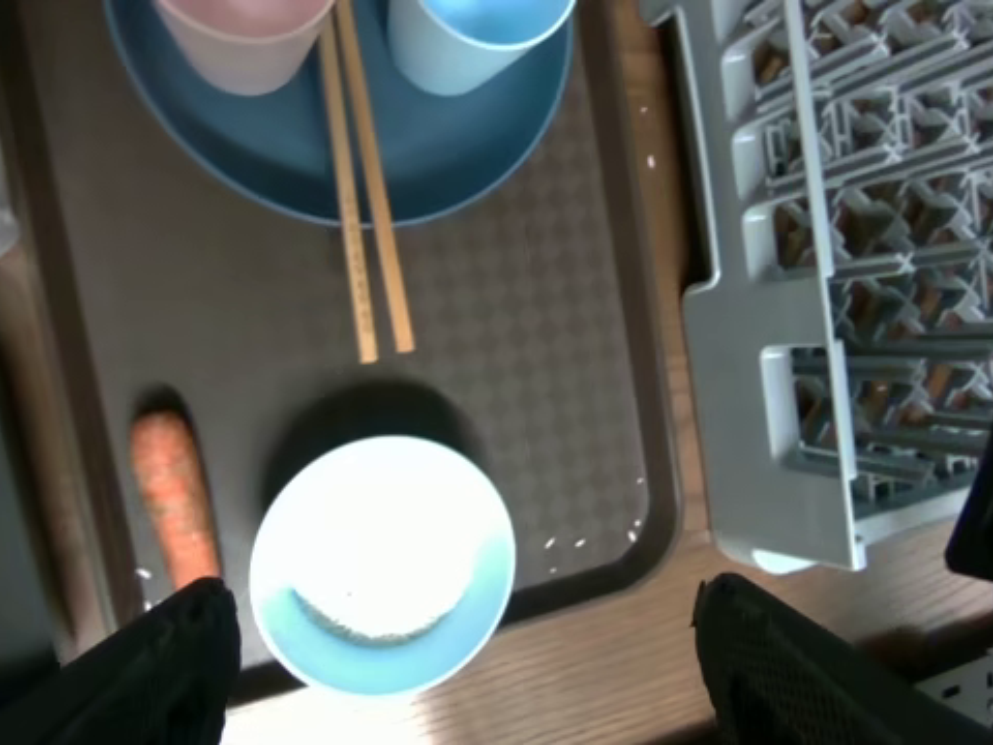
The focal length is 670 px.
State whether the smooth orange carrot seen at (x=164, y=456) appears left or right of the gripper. Left
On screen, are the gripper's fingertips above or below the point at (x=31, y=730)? Above
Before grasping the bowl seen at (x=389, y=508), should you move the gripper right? No
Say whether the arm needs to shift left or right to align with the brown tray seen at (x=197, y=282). Left
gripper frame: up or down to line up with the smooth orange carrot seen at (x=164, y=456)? Down
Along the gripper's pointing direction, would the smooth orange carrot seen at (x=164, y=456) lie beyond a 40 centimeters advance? No
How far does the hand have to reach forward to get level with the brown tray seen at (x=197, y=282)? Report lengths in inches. 9.1 inches
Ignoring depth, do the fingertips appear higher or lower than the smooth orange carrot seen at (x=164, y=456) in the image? Lower
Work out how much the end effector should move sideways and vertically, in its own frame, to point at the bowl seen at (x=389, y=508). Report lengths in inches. 1.4 inches left, then 5.3 inches down
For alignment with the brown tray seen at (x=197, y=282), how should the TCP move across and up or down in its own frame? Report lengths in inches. 4.9 inches left, then 1.1 inches down
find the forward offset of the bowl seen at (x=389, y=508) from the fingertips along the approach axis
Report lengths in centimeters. 19.9 centimeters
